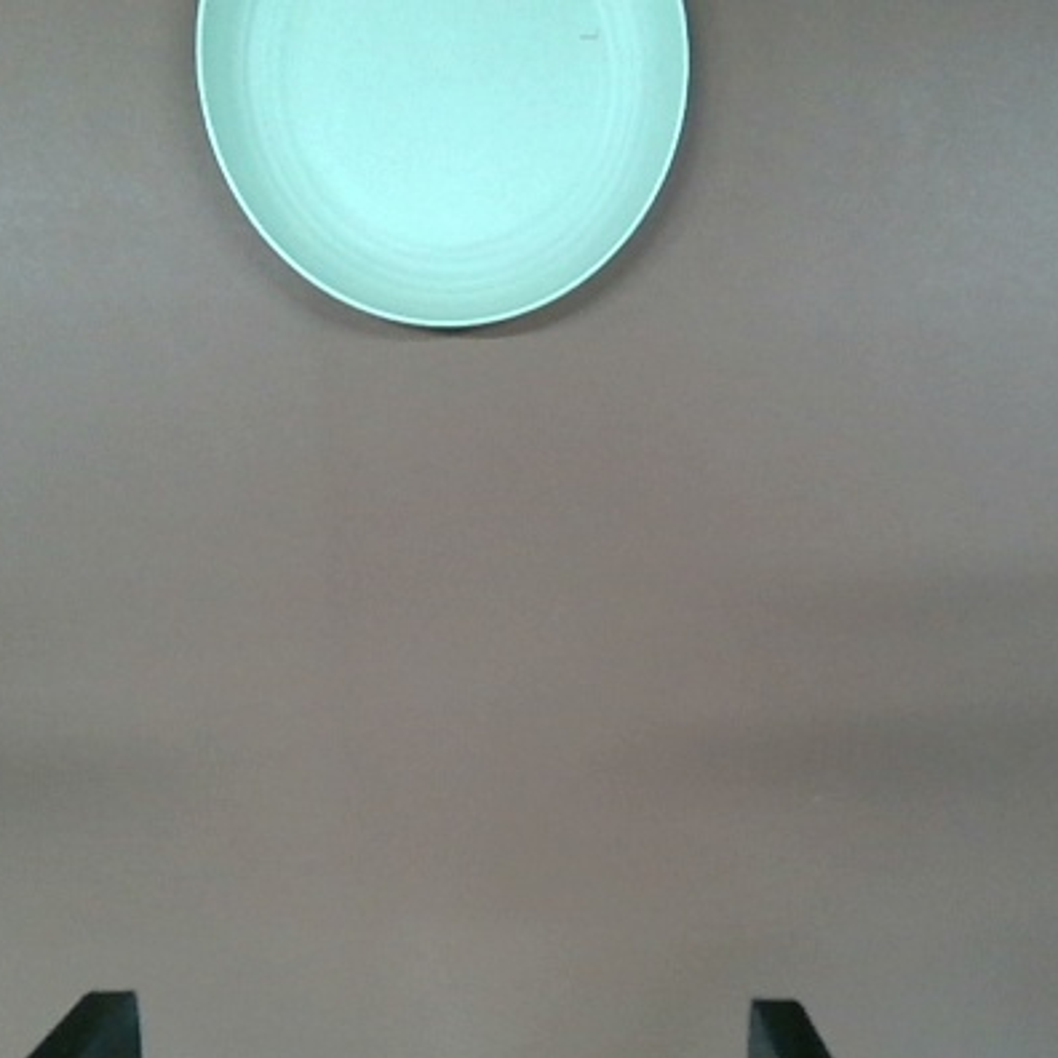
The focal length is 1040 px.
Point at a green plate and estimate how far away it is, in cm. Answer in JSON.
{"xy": [447, 158], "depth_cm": 50.2}
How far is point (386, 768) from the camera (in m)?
0.59
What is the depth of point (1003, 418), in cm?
53.7
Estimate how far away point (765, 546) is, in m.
0.56
